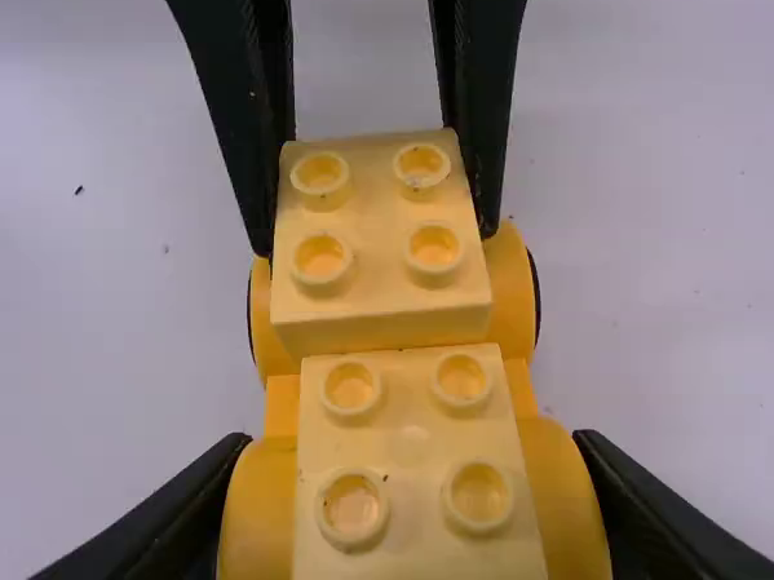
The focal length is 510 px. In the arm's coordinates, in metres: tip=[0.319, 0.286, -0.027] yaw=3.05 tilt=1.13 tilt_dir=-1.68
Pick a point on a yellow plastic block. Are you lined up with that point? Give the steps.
Yellow plastic block: pixel (411, 482)
Where the gripper would land if lowered vertically: (418, 461)
Error right in the picture ≈ -0.002 m
Error up in the picture ≈ -0.011 m
Picture right, in the arm's axes = (cos(yaw), sin(yaw)) = (cos(3.05), sin(3.05)) = (-0.996, 0.091)
Picture up, in the arm's axes = (-sin(yaw), cos(yaw)) = (-0.091, -0.996)
Move = error right * picture right + error up * picture up = -0.002 * (-0.996, 0.091) + (-0.011) * (-0.091, -0.996) = (0.003, 0.011) m
New position = tip + move = (0.319, 0.286) + (0.003, 0.011) = (0.322, 0.297) m
Distance to move = sqrt(0.003^2 + 0.011^2) = 0.011 m
Lined up (within 0.02 m)? 0.011 < 0.02, so yes
